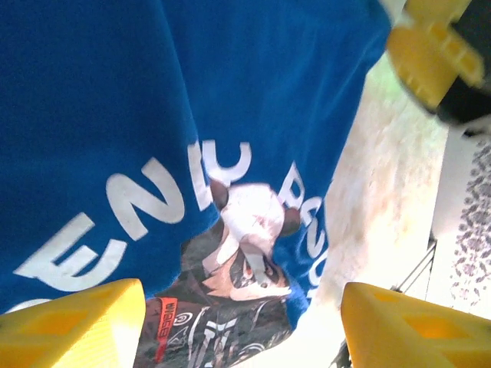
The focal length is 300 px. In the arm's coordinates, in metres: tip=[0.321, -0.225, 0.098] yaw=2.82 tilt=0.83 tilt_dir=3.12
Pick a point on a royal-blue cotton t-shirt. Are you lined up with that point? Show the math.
Royal-blue cotton t-shirt: at (153, 100)
Spot straight below the gripper: (164, 251)
Error right in the image ≈ 0.002 m
Error up in the image ≈ 0.061 m
Image right, in the arm's axes = (cos(yaw), sin(yaw)) = (cos(2.82), sin(2.82)) = (-0.949, 0.316)
Image up, in the arm's axes = (-sin(yaw), cos(yaw)) = (-0.316, -0.949)
Move = error right * image right + error up * image up = 0.002 * (-0.949, 0.316) + 0.061 * (-0.316, -0.949) = (-0.021, -0.057) m
New position = tip + move = (0.321, -0.225) + (-0.021, -0.057) = (0.300, -0.282) m
Distance to move = sqrt((-0.021)^2 + (-0.057)^2) = 0.061 m
Lined up (within 0.02 m)? 0.061 >= 0.02, so no
